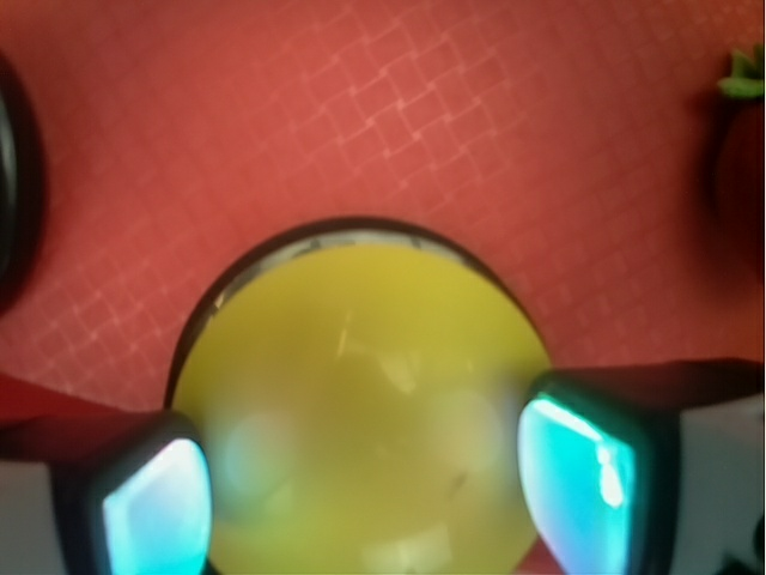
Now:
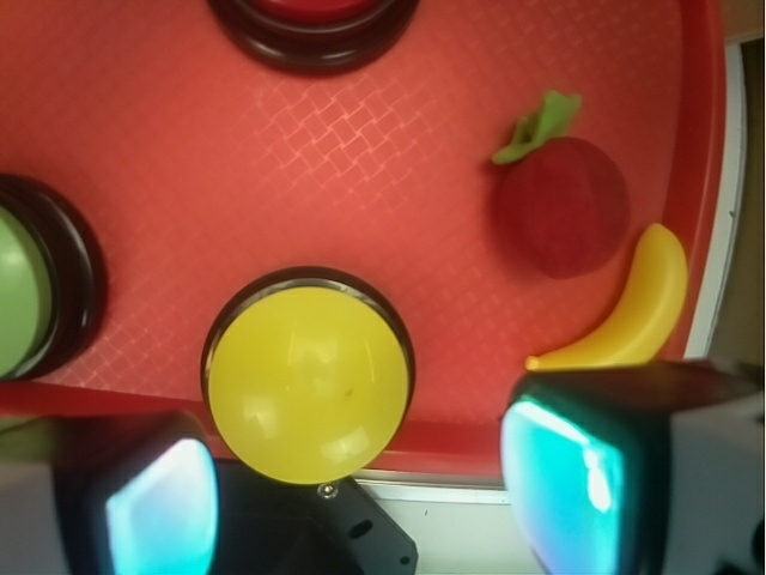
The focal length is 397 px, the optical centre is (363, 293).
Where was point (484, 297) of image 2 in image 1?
[658, 319]
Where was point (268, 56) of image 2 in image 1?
out of view
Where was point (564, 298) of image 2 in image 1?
[762, 337]
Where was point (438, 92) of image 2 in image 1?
out of view
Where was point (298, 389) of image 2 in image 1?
[354, 459]
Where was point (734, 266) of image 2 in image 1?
out of view
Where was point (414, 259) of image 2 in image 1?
[563, 238]
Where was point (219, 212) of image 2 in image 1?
[245, 108]
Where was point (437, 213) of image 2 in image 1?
[613, 166]
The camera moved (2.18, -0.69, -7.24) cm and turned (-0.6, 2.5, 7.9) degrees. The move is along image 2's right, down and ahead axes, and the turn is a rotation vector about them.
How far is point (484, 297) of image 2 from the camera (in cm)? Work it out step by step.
In image 1: (658, 319)
Lens distortion: too large to triangulate
Depth ≈ 18.0 cm
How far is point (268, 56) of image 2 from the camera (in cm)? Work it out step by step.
In image 1: out of view, so can't triangulate
Depth ≈ 14.6 cm
